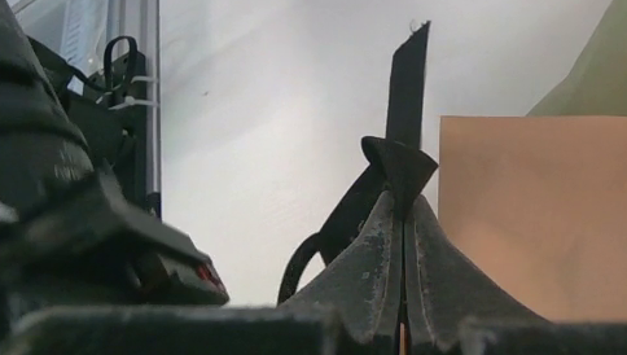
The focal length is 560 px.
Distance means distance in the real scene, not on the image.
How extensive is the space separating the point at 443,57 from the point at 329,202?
0.391 feet

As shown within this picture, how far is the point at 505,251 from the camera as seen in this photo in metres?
0.17

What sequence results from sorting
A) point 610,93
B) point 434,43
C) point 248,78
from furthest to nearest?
1. point 248,78
2. point 434,43
3. point 610,93

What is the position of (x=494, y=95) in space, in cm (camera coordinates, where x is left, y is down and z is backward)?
(-10.8, -4.9, -32.0)

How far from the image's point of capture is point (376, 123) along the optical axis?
1.191ft

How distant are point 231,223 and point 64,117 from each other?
24.0 centimetres

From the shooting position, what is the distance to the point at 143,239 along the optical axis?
140 millimetres

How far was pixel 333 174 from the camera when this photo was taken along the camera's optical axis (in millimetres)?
369

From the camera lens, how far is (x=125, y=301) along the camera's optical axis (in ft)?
0.45

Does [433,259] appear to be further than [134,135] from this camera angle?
No

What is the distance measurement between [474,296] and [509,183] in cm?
9.8

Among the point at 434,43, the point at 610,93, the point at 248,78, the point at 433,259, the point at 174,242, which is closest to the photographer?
the point at 433,259

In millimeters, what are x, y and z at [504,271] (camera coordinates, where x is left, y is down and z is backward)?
(-61, 30, -174)

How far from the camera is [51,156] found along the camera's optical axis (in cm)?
15.2

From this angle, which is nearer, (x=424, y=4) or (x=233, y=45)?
(x=424, y=4)

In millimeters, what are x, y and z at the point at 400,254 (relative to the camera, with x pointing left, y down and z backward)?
(-16, 14, -101)

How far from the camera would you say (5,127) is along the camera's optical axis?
0.15m

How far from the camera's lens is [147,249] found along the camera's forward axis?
0.14 metres

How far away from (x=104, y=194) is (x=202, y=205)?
0.30 meters

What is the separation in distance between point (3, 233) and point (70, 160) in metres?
0.04

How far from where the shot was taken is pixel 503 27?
0.33 m

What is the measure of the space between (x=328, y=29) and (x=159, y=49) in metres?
0.19

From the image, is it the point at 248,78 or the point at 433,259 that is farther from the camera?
the point at 248,78
